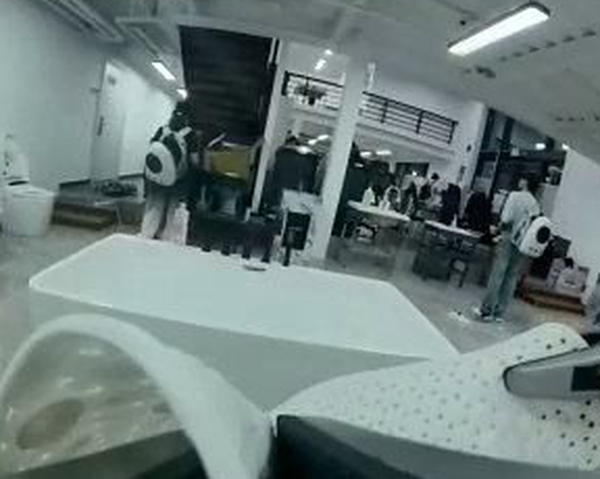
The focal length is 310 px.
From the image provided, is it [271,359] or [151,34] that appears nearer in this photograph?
[271,359]

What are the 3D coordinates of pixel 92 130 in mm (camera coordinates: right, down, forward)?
(-3188, -1772, 4172)

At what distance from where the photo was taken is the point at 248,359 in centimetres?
91.1

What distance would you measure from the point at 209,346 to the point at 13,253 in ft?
8.273

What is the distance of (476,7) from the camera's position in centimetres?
234.2

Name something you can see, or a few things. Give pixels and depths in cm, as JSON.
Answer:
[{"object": "bathtub", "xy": [219, 321], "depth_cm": 90.3}]

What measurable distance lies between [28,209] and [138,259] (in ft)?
7.763

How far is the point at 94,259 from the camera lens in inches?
42.90

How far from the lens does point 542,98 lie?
3.677 meters

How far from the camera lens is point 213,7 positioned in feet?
10.786

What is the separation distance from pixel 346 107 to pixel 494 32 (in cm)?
192.0

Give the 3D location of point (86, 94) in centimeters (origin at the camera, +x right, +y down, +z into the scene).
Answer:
(-304.6, -217.9, 376.3)

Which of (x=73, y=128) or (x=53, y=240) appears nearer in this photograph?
(x=53, y=240)

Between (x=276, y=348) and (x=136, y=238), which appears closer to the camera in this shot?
(x=276, y=348)

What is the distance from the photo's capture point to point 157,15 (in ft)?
10.560

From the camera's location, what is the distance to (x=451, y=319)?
10.242 ft

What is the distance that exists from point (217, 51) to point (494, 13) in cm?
344.1

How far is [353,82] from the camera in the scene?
373.1 centimetres
